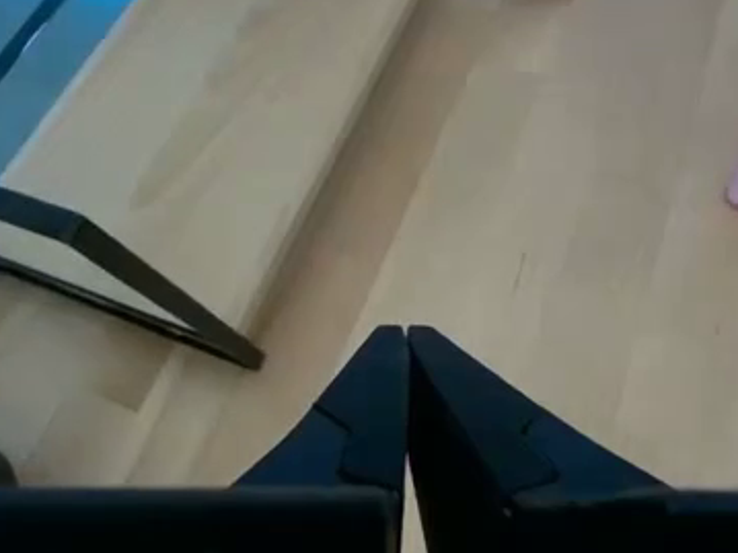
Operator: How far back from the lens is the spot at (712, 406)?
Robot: Depth: 13.0in.
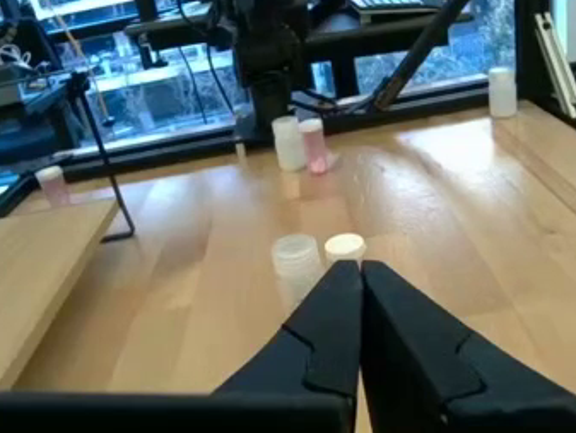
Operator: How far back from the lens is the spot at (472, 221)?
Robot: Depth: 19.2in.
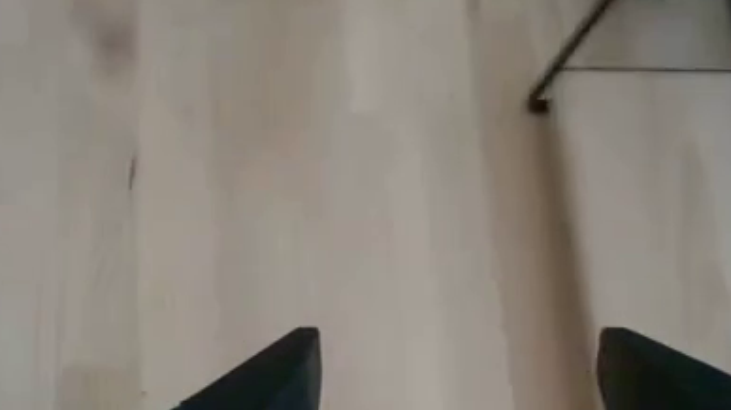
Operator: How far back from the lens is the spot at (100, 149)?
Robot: Depth: 16.0in.
